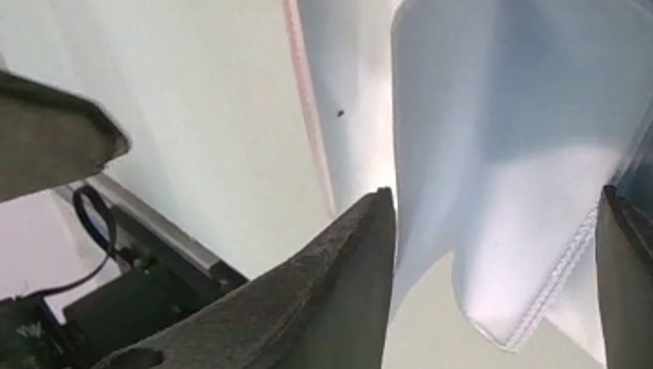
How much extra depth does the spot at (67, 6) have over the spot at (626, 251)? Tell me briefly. by 35.3 centimetres
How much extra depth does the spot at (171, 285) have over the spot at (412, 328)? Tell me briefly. by 22.0 centimetres
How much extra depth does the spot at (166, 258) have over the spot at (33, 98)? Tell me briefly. by 36.5 centimetres
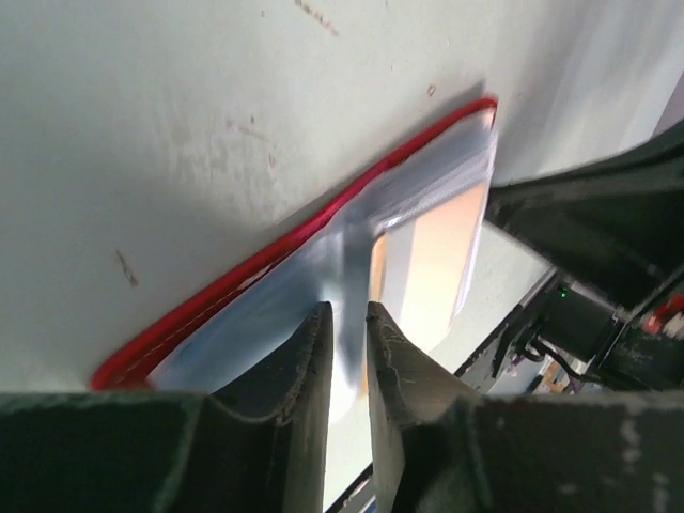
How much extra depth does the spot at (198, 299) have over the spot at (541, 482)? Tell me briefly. by 8.4 centimetres
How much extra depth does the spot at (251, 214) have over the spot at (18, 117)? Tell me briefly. by 4.5 centimetres
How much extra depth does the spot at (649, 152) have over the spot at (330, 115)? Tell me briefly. by 8.7 centimetres
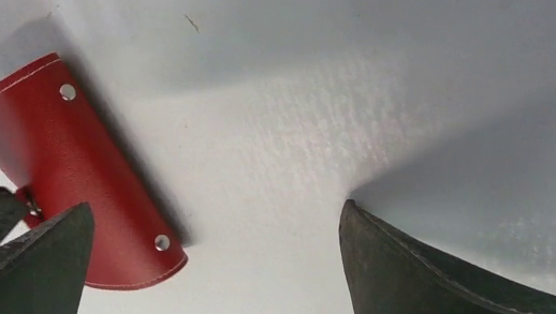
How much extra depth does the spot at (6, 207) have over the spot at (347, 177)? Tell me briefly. by 3.4 centimetres
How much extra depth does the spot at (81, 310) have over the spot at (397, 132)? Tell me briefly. by 20.3 centimetres
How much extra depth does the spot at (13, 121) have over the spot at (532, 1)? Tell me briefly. by 6.9 centimetres
